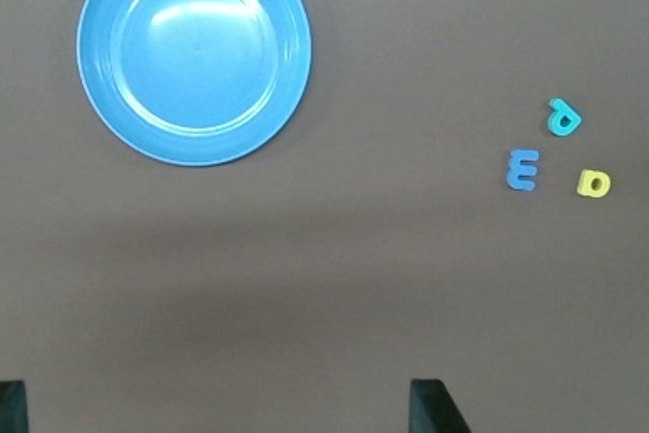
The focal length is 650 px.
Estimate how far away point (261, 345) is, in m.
0.601
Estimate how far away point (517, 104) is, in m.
0.577
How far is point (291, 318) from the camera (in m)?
0.598
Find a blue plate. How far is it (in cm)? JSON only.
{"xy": [194, 37], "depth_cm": 56.1}
